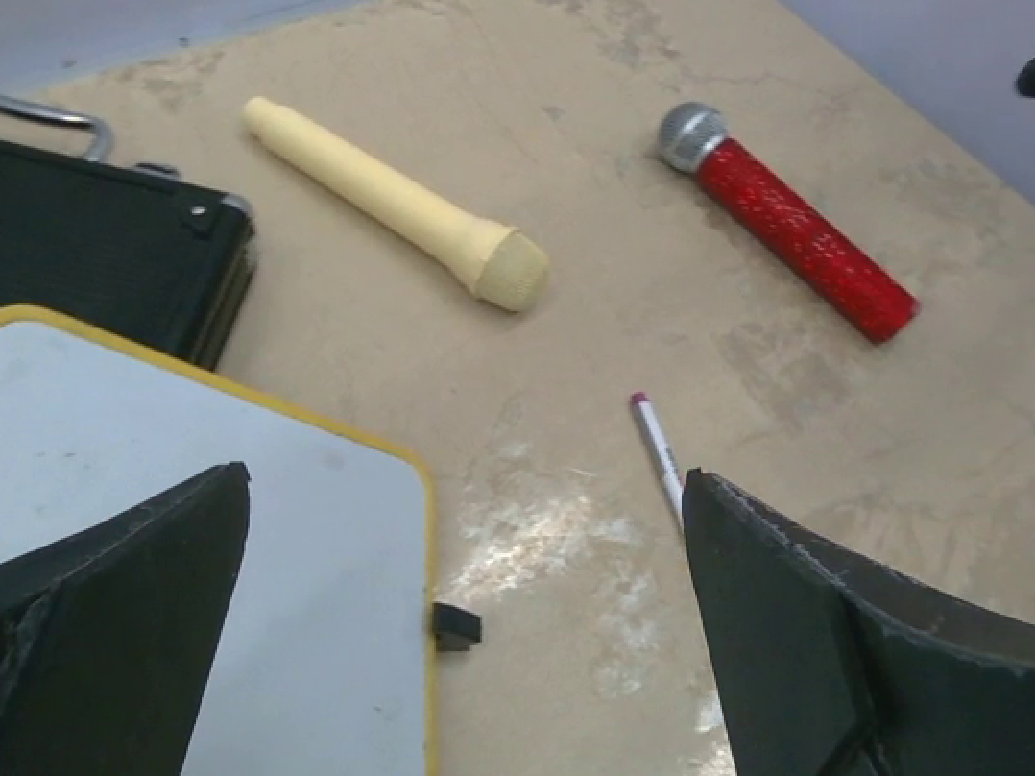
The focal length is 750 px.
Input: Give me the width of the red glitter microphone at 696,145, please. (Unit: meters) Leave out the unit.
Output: 0.040
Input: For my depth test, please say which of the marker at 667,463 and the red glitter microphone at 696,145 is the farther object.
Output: red glitter microphone
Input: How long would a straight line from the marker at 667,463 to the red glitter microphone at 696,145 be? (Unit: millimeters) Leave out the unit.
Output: 252
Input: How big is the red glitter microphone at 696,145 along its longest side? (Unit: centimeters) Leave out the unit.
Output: 22.5
